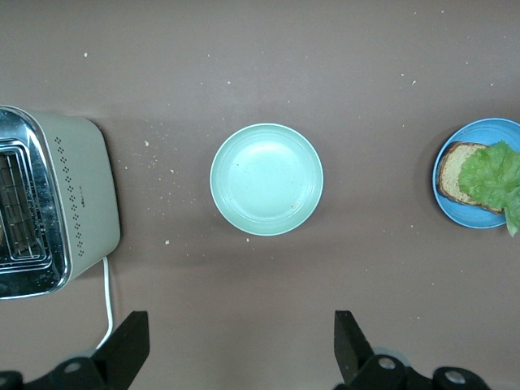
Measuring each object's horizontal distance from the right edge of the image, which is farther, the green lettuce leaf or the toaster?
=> the toaster
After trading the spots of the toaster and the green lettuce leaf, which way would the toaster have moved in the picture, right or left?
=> right
